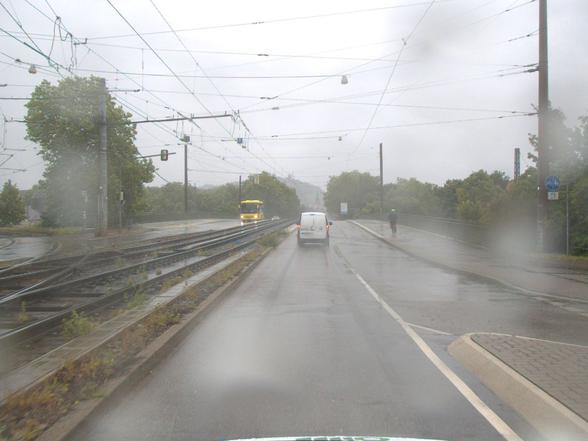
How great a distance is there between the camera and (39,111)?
60.7 meters

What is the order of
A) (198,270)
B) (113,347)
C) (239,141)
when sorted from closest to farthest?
(113,347) < (198,270) < (239,141)

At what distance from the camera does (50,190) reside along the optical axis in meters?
60.3

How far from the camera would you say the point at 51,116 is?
59417 mm

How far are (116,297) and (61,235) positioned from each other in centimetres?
4288

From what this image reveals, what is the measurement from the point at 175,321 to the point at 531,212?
2281cm

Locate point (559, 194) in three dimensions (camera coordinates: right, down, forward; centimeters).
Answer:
(1146, -106, 2528)

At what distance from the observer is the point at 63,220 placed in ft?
186

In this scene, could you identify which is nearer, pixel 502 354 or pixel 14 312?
pixel 502 354

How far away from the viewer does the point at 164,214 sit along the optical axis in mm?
78779

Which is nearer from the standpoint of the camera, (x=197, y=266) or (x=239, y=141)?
(x=197, y=266)

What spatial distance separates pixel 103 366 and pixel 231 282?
7.60 meters

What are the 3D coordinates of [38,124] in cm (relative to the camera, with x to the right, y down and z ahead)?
(-2620, -940, 6166)

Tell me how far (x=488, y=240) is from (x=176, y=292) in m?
23.3

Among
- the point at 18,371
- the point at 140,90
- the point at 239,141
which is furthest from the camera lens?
the point at 239,141

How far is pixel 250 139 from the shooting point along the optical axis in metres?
36.4

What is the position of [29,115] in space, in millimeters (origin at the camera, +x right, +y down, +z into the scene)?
(-27522, -10473, 62650)

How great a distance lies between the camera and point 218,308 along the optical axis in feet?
33.5

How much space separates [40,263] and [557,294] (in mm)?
14203

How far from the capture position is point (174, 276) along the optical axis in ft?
41.2

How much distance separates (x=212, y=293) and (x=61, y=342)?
13.7 ft

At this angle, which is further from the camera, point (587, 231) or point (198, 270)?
point (587, 231)

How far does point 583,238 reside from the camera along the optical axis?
23.7m
